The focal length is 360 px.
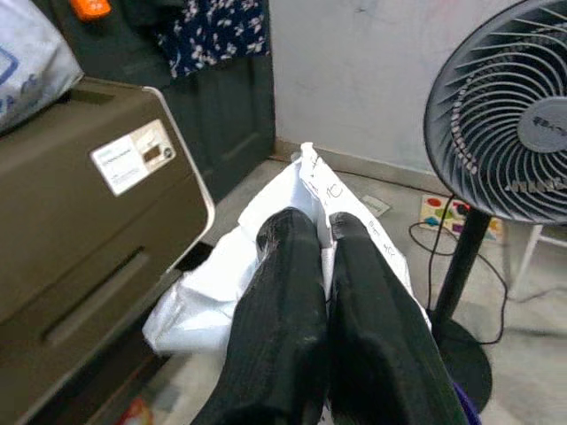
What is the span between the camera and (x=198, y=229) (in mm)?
476

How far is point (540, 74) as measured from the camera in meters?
0.367

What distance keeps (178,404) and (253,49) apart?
38.91 inches

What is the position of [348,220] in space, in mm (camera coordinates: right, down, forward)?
(16, 3, 89)

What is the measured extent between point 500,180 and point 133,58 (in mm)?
827

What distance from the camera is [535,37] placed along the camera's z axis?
14.11 inches

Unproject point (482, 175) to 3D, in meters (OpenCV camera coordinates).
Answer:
(0.243, -0.040, 0.439)

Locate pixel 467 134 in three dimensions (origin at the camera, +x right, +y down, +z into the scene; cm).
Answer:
(21.8, -8.8, 42.6)

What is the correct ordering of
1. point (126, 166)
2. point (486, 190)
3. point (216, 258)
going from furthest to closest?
point (486, 190) → point (126, 166) → point (216, 258)

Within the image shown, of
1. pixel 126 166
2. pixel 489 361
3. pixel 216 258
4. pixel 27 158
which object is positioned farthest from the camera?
pixel 489 361

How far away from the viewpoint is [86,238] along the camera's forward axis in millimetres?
345

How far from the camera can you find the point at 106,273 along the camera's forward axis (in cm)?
36.6

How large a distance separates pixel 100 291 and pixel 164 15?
727mm

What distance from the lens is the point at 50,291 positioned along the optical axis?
1.057 feet

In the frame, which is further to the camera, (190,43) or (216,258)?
(190,43)

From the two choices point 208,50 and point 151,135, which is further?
point 208,50

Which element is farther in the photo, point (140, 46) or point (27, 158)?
point (140, 46)

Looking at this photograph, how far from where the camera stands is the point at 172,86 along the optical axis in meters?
1.000

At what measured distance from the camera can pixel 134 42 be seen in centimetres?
85.9

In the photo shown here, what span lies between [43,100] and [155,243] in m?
0.207

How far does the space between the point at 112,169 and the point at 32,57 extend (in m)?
0.153

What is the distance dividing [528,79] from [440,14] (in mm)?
816

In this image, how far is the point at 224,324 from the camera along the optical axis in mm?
99
